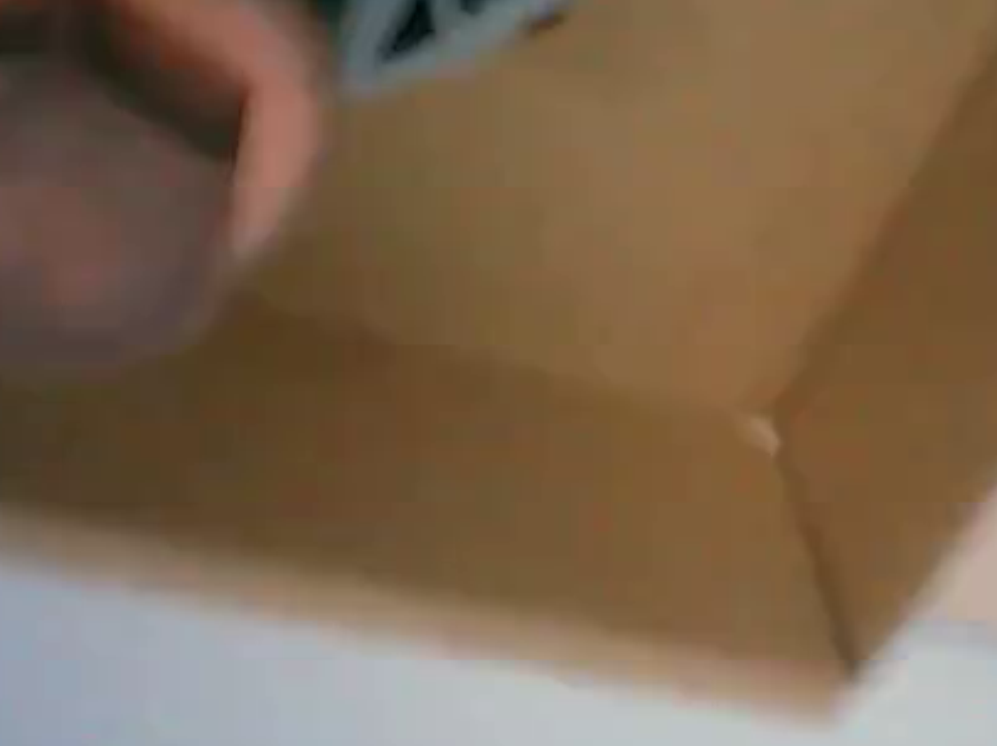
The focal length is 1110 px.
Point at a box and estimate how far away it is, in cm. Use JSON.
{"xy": [663, 323], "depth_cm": 15.7}
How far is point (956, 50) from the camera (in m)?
0.140
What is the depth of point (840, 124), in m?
0.143
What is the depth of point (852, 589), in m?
0.139
